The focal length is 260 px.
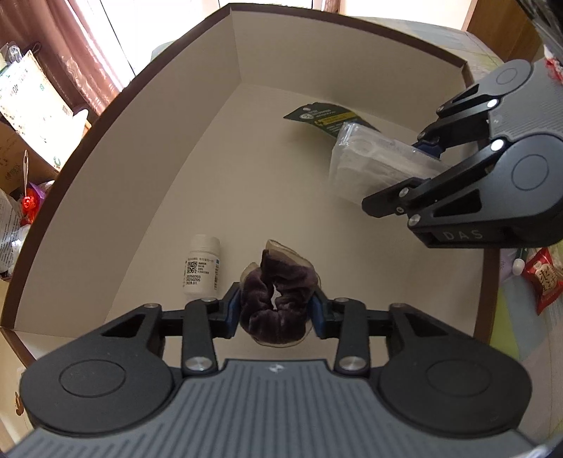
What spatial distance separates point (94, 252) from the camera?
0.164 m

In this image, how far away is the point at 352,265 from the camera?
0.210 metres

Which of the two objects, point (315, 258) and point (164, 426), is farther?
point (315, 258)

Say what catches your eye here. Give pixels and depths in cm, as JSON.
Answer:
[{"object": "printed label", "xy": [202, 266], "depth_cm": 19.0}]

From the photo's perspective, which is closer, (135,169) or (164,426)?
(164,426)

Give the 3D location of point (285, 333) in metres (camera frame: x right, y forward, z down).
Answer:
(0.005, 0.121, 0.053)

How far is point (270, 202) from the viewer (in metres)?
0.235

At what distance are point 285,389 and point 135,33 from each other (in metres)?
1.888

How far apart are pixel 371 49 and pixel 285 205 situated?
17.8 cm

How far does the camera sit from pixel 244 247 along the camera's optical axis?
0.721ft

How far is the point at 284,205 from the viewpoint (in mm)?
233

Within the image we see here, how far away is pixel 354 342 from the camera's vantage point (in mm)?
70

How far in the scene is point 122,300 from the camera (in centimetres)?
20.2

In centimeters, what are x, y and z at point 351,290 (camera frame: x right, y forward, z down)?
(6.1, 20.2, 5.3)

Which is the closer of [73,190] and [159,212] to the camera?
[73,190]

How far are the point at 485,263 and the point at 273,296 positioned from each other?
0.114 metres

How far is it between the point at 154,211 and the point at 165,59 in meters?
0.139

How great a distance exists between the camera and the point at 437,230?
0.337 feet
